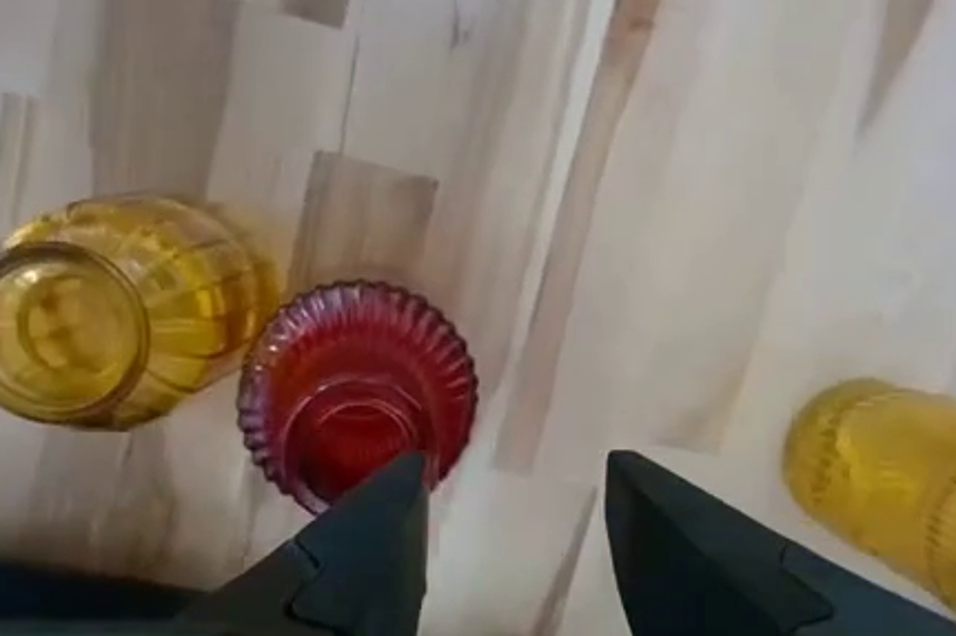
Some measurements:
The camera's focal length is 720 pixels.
> Robot, how far forward along the gripper's pointing direction is the red ribbed vase at (358, 386) from your fingertips? No need to be exact. Answer in a sentence.
In the gripper's forward direction, the gap from the tips to the red ribbed vase at (358, 386) measures 33mm.
> Robot, how far forward along the gripper's pointing direction is the yellow vase at (105, 311) from your fingertips? No need to be exact. Answer in a sentence.
In the gripper's forward direction, the gap from the tips to the yellow vase at (105, 311) measures 45mm.
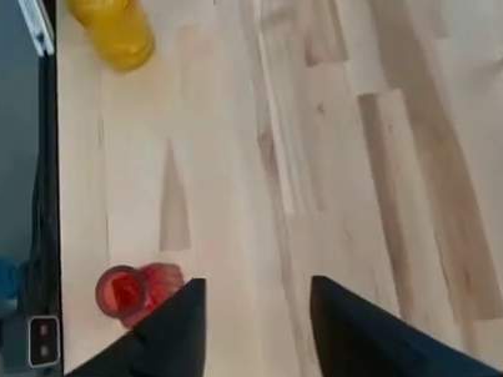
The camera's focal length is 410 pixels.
> Robot, how far forward along the gripper's pointing direction is the red vase at (126, 291) from your fingertips? No need to be exact. Answer in a sentence.
In the gripper's forward direction, the gap from the tips to the red vase at (126, 291) measures 155mm.
> Robot, how far forward along the gripper's pointing direction is the black frame rail at (45, 187) from your fingertips? No need to be exact. Answer in a sentence.
In the gripper's forward direction, the gap from the tips to the black frame rail at (45, 187) measures 317mm.
